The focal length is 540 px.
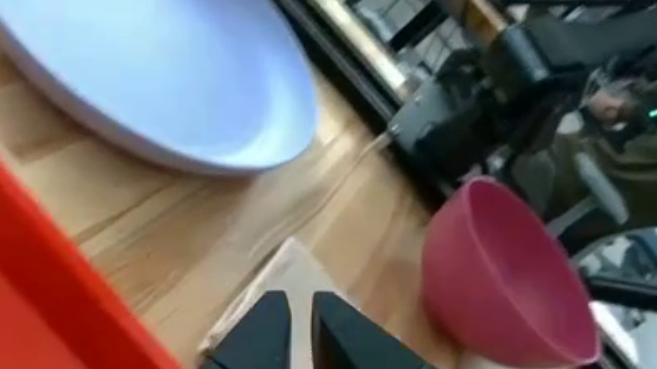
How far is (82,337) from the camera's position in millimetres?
207

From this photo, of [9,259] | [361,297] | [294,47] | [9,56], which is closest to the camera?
[9,259]

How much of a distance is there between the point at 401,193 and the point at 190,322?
295 millimetres

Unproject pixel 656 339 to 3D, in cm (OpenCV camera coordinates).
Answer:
(195.7, 94.3, 346.6)

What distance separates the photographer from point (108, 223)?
0.260 m

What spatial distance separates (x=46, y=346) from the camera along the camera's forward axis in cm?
20.1

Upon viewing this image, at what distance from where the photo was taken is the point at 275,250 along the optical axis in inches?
13.43

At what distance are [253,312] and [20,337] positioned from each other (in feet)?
0.509

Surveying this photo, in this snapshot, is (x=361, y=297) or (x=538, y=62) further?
(x=538, y=62)

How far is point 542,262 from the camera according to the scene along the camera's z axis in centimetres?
47.1

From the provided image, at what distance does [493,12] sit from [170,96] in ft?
4.294

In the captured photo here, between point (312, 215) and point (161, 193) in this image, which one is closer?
point (161, 193)

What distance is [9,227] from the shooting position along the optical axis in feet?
0.675

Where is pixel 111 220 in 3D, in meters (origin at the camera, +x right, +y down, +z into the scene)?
(-0.110, 0.018, 0.263)

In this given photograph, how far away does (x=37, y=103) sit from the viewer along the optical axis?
0.273 meters

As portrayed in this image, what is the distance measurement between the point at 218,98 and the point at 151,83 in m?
0.056

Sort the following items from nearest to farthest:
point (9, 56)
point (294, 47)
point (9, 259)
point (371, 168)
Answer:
point (9, 259), point (9, 56), point (294, 47), point (371, 168)

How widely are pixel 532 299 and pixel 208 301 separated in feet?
0.956

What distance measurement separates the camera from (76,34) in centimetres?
32.6

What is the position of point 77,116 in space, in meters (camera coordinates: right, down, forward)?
(-0.129, -0.035, 0.267)

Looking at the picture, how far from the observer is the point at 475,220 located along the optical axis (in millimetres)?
466

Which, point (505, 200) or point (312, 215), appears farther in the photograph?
point (505, 200)

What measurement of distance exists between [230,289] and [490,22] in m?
1.304
